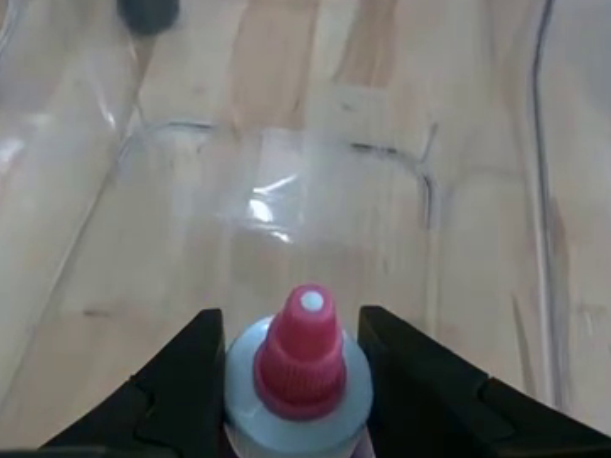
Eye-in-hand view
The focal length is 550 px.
Input: Relative to the surface at [422, 435], how far back does the surface at [408, 41] sit (centimetres)?
Output: Something like 23.1 centimeters.
Input: Now determine: the surface at [351, 327] or the surface at [185, 348], which is farther from the camera?
Output: The surface at [351, 327] is farther.
Input: Is it the surface at [572, 425] or the surface at [193, 51] that's farther from the camera?
Output: The surface at [193, 51] is more distant.
Input: Report the depth value at the surface at [449, 2]. Measure in centimetres.
Output: It's 32.6 centimeters away.
